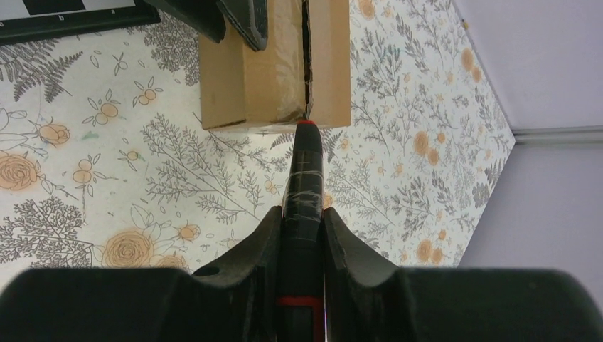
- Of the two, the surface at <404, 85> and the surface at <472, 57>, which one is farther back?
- The surface at <472, 57>.
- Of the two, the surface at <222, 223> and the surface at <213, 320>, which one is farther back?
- The surface at <222, 223>.
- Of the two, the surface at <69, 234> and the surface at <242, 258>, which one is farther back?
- The surface at <69, 234>.
